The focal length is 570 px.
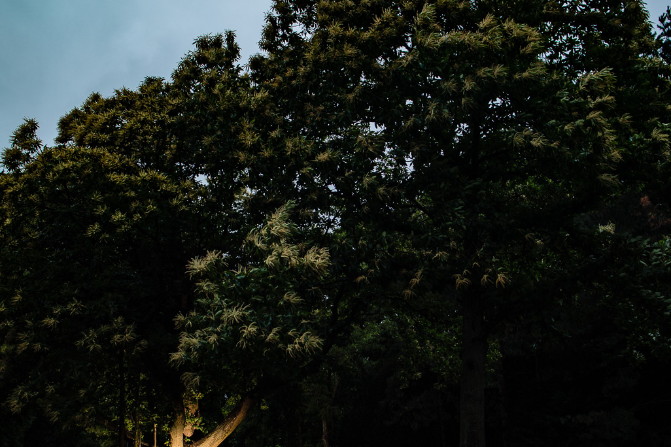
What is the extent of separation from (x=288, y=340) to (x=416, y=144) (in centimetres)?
525

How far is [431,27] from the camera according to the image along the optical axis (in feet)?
40.8

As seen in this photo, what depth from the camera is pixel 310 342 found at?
31.8 ft

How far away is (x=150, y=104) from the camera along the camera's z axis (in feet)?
52.1

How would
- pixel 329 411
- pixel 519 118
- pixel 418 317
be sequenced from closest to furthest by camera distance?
pixel 519 118 → pixel 418 317 → pixel 329 411

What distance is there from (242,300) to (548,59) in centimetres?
963

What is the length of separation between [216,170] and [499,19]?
26.3 ft

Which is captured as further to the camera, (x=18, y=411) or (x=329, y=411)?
(x=329, y=411)

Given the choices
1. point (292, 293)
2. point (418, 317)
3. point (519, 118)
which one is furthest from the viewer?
point (418, 317)

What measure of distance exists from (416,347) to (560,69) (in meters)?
9.94

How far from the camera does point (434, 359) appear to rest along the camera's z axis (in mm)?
19223

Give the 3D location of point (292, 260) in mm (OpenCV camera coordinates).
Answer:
(-766, 648, 9985)

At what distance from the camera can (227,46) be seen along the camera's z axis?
56.3 ft

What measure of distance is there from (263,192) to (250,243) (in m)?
2.16

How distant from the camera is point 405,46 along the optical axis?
46.0ft

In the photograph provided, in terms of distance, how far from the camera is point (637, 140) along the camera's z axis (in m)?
12.4

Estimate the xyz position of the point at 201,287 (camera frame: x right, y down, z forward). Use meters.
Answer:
(-2.63, 1.26, 11.12)

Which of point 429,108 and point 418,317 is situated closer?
point 429,108

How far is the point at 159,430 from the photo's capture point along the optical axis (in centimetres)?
2570

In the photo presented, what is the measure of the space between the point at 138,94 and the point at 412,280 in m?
9.86

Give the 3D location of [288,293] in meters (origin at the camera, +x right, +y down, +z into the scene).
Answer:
(-0.85, 1.26, 10.34)

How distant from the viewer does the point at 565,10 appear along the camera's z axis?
550 inches
